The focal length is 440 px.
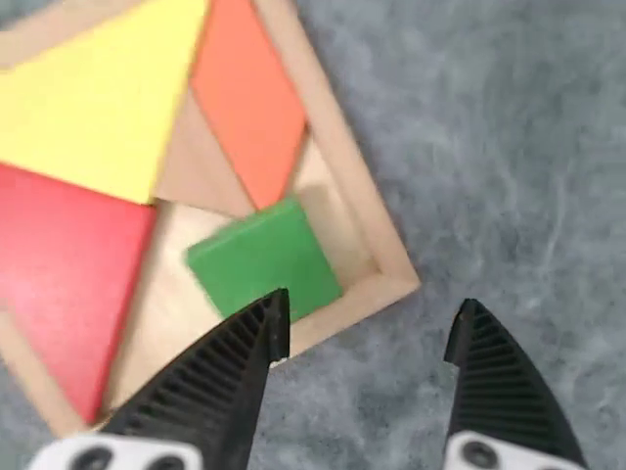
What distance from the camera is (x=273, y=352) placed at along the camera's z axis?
0.363ft

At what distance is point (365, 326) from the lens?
0.150 metres

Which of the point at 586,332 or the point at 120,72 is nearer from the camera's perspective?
the point at 120,72

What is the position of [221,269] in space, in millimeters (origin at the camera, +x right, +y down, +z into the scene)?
(-30, 10, 132)

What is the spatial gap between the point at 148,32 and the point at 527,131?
122 millimetres

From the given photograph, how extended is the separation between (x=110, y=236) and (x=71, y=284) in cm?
1.8

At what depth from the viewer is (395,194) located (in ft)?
0.479

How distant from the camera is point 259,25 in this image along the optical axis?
0.131m

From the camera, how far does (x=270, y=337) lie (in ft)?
0.361

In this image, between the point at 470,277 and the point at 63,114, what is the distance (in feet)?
0.446

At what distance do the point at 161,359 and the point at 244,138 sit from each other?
0.075m

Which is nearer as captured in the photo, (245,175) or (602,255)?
(245,175)

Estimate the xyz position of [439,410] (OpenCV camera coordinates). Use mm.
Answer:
(41, 61, 155)

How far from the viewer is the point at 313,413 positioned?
15.1cm

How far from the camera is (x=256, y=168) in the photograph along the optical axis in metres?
0.133

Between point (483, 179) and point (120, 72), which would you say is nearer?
point (120, 72)

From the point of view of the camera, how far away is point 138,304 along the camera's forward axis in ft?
0.456

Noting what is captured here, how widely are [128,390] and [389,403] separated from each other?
8.7cm

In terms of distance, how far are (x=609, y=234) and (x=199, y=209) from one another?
140 mm

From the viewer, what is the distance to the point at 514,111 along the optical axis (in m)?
0.147

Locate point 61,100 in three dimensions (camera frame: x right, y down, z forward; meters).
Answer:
(-0.074, -0.038, 0.125)
